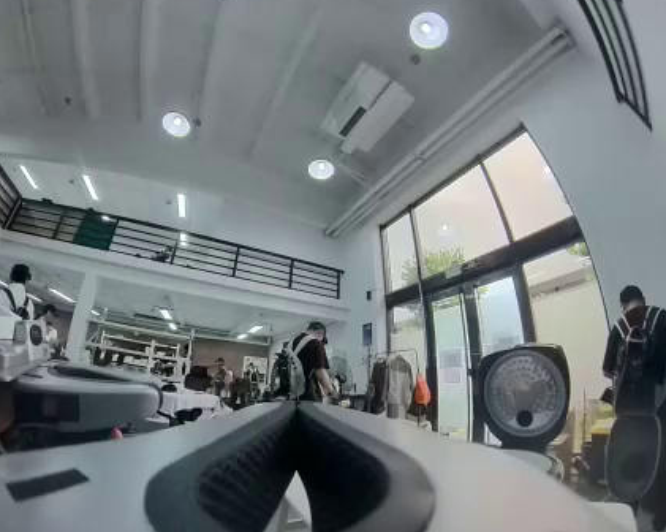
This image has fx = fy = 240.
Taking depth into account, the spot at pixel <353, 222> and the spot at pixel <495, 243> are 3.27 metres apart.
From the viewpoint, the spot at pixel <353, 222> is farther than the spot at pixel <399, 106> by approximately 2.22 metres.
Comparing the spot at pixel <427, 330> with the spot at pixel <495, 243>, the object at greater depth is the spot at pixel <427, 330>.
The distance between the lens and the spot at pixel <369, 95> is 3.39 metres.
